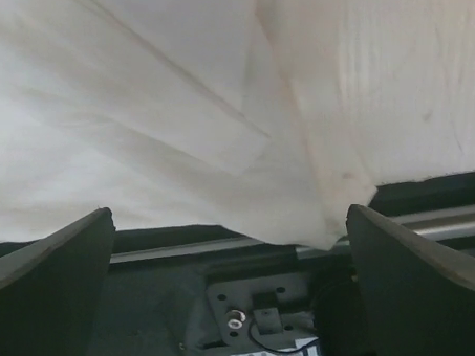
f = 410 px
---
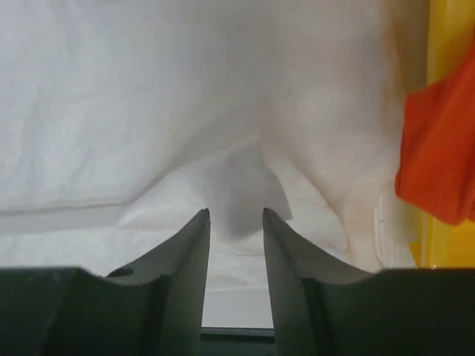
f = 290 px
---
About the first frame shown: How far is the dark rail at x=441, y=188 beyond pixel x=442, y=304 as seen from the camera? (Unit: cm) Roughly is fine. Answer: 16
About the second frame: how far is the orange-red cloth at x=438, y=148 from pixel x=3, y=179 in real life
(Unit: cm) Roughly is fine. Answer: 38
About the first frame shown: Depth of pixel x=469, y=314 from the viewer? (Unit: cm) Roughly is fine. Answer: 7
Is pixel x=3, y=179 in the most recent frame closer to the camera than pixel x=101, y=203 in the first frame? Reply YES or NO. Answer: NO
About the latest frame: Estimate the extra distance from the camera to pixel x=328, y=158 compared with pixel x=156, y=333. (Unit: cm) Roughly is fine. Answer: 15
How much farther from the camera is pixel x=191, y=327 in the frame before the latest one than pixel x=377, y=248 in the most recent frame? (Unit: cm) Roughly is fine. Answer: 4
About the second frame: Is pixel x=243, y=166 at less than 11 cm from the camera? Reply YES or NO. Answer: NO
